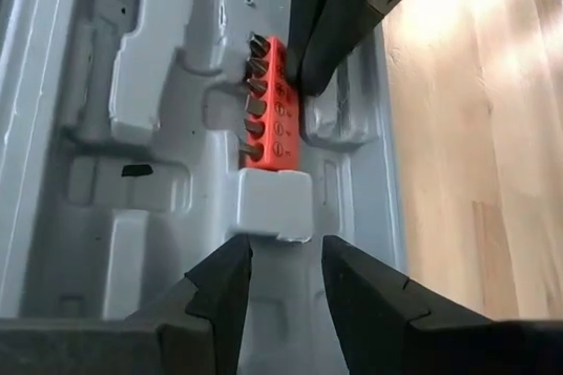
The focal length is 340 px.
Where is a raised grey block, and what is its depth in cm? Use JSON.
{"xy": [274, 202], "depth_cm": 11.3}
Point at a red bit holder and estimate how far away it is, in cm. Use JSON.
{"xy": [275, 112], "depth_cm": 12.3}
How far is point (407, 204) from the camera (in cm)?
16.2
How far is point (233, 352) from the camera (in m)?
0.079
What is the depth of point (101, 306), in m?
0.094
